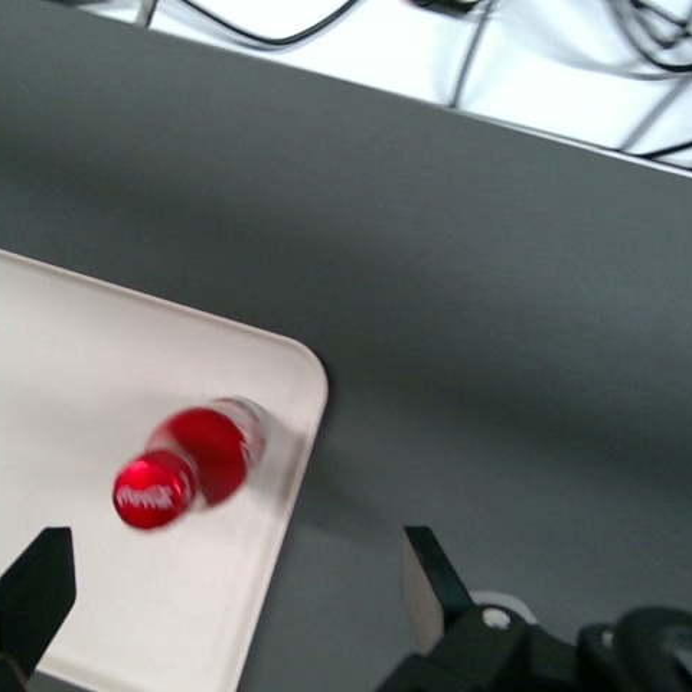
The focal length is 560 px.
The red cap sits 20.5 centimeters from the camera.
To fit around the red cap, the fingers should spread 3.2 centimeters.
